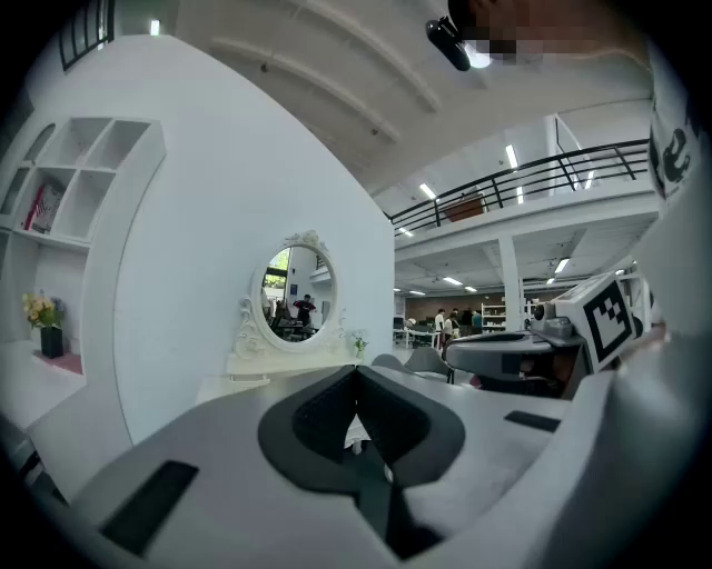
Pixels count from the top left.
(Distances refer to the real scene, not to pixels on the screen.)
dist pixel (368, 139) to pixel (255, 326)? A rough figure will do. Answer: 5031 millimeters
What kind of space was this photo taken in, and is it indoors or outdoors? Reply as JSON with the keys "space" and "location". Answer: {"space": "large open hall with an upper level", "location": "indoors"}
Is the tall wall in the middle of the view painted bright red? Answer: No, it's white.
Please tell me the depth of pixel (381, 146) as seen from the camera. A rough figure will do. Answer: 3779 millimeters
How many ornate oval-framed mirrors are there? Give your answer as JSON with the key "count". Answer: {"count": 1}
